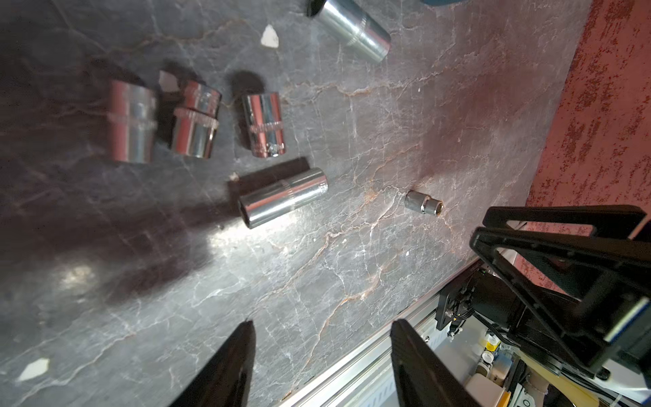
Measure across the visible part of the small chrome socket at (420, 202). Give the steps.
True size ≈ 3.3 cm
Endpoints: (404, 197), (441, 209)
Apparent size = √((441 - 404)² + (209 - 197)²) = 39 px
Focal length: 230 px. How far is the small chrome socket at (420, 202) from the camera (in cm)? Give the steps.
Distance from the camera = focal length × true size / apparent size = 230 × 3.3 / 39 = 19.5 cm
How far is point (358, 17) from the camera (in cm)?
11.3
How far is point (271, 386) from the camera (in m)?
0.17
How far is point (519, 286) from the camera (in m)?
0.14
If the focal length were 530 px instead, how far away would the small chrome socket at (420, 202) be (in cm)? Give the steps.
Distance from the camera = focal length × true size / apparent size = 530 × 3.3 / 39 = 44.8 cm
